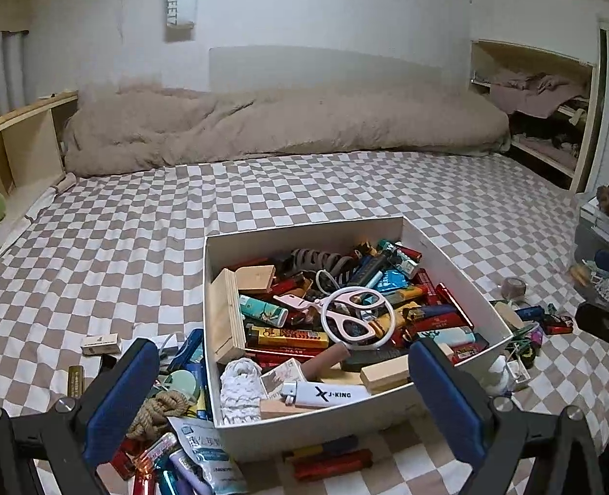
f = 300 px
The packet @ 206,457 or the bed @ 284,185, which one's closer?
the packet
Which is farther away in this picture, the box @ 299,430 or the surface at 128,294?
the surface at 128,294
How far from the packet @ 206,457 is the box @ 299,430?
approx 9.2 cm
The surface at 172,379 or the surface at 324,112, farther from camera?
The farther one is the surface at 324,112.
